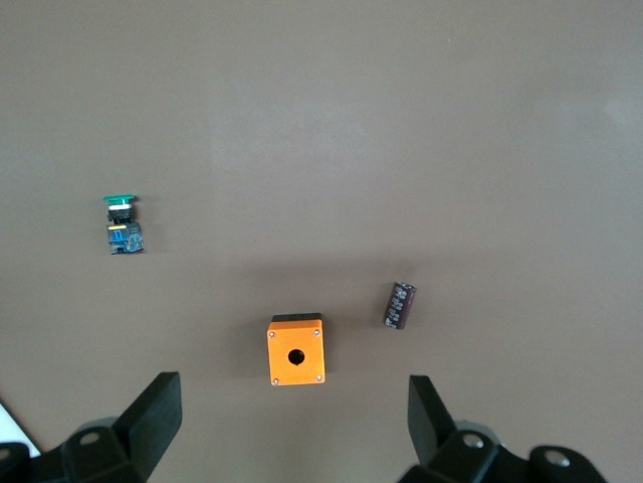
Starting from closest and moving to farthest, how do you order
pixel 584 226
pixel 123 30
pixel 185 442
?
1. pixel 123 30
2. pixel 584 226
3. pixel 185 442

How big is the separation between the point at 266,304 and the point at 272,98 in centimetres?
28.8

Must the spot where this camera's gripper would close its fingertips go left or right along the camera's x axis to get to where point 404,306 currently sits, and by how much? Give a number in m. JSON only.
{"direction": "right", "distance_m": 0.122}

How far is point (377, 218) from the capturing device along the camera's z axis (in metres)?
0.550

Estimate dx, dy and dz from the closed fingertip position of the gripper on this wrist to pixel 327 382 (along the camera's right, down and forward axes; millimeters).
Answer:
(15, 150, 420)

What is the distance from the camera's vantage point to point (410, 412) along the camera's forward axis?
0.470ft

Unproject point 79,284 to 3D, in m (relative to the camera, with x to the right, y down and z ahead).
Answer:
(-0.353, 0.059, 0.557)

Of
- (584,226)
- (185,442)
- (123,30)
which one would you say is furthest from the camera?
(185,442)

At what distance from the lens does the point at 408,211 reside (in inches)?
21.61

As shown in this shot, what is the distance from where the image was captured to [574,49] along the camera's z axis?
1.707 feet

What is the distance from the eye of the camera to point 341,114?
528 mm

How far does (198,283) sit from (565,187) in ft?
1.773

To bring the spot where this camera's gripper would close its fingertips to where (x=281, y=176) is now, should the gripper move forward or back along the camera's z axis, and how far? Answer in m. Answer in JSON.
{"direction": "forward", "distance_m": 0.375}

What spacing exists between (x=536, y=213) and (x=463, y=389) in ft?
0.927

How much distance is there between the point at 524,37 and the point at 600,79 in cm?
12.1

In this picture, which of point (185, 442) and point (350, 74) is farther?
point (185, 442)

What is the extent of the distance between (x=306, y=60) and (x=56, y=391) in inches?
23.81

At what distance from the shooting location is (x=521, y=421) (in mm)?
598

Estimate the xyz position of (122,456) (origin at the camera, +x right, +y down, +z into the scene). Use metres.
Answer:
(-0.055, 0.058, 0.106)

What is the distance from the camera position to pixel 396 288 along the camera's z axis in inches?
21.77

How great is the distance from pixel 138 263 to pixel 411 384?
0.509 m

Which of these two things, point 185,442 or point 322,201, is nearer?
point 322,201

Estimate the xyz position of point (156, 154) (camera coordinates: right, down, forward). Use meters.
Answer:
(-0.231, -0.122, 0.532)

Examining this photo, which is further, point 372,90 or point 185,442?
point 185,442

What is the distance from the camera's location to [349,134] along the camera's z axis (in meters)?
0.532

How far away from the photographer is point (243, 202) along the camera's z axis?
1.784 feet

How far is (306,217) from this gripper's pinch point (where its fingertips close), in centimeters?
39.6
